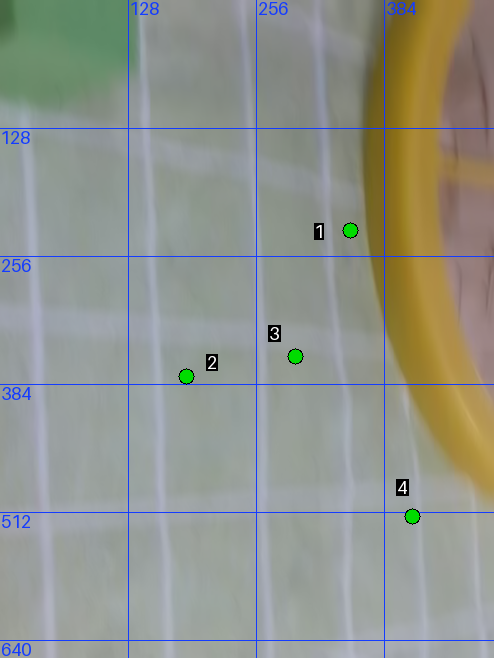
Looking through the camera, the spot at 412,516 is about 15 inches away.
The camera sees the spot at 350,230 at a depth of 15 inches.
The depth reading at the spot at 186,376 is 12 inches.
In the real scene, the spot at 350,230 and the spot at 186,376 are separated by 4 inches, point to point.
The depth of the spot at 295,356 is 14 inches.
